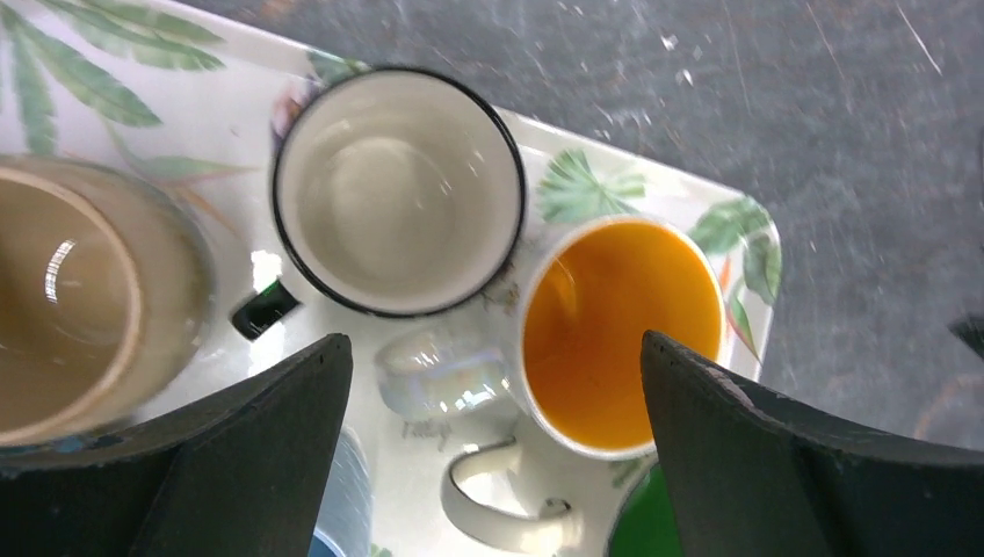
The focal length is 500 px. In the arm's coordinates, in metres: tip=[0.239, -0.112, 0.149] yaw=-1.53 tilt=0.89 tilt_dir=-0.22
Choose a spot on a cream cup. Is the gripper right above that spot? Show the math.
Cream cup: pixel (398, 192)
Where the gripper would land: (466, 329)
Error right in the picture: about -0.013 m
Error up in the picture: about 0.062 m
Picture right, in the arm's axes = (cos(yaw), sin(yaw)) = (cos(-1.53), sin(-1.53)) = (0.041, -0.999)
Picture up, in the arm's axes = (-sin(yaw), cos(yaw)) = (0.999, 0.041)
Move = error right * picture right + error up * picture up = -0.013 * (0.041, -0.999) + 0.062 * (0.999, 0.041) = (0.061, 0.016) m
Goal = tip + move = (0.239, -0.112) + (0.061, 0.016) = (0.300, -0.096) m
Distance to move = sqrt(0.061^2 + 0.016^2) = 0.063 m
Lined up (within 0.02 m)? 0.063 >= 0.02, so no
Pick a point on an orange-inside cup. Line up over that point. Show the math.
Orange-inside cup: pixel (621, 331)
Where the gripper would land: (466, 329)
Error right in the picture: about 0.087 m
Error up in the picture: about -0.011 m
Picture right, in the arm's axes = (cos(yaw), sin(yaw)) = (cos(-1.53), sin(-1.53)) = (0.041, -0.999)
Picture up, in the arm's axes = (-sin(yaw), cos(yaw)) = (0.999, 0.041)
Move = error right * picture right + error up * picture up = 0.087 * (0.041, -0.999) + (-0.011) * (0.999, 0.041) = (-0.007, -0.087) m
Goal = tip + move = (0.239, -0.112) + (-0.007, -0.087) = (0.232, -0.199) m
Distance to move = sqrt((-0.007)^2 + (-0.087)^2) = 0.087 m
Already lined up (within 0.02 m)? 0.087 >= 0.02, so no
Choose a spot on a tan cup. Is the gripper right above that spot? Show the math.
Tan cup: pixel (70, 302)
Where the gripper would land: (466, 329)
Error right in the picture: about -0.160 m
Error up in the picture: about 0.009 m
Picture right, in the arm's axes = (cos(yaw), sin(yaw)) = (cos(-1.53), sin(-1.53)) = (0.041, -0.999)
Picture up, in the arm's axes = (-sin(yaw), cos(yaw)) = (0.999, 0.041)
Move = error right * picture right + error up * picture up = -0.160 * (0.041, -0.999) + 0.009 * (0.999, 0.041) = (0.002, 0.160) m
Goal = tip + move = (0.239, -0.112) + (0.002, 0.160) = (0.241, 0.048) m
Distance to move = sqrt(0.002^2 + 0.160^2) = 0.160 m
Lined up (within 0.02 m)? 0.160 >= 0.02, so no
